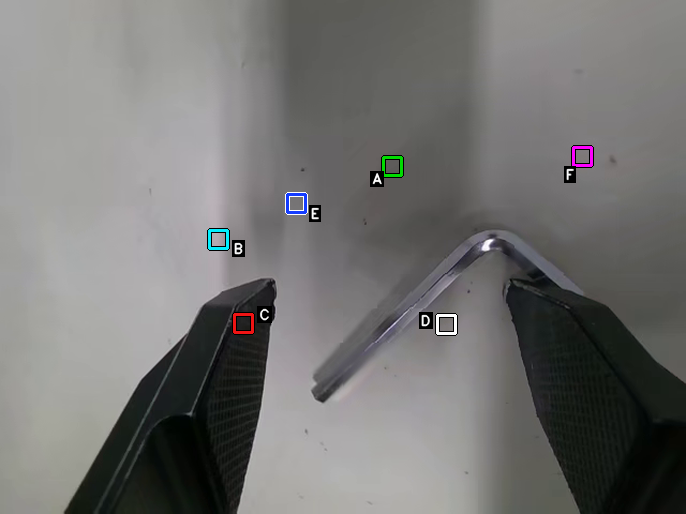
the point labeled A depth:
10.7 centimetres
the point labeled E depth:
11.9 centimetres
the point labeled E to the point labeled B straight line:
2.8 centimetres
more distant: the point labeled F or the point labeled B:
The point labeled B
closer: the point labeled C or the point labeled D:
The point labeled C
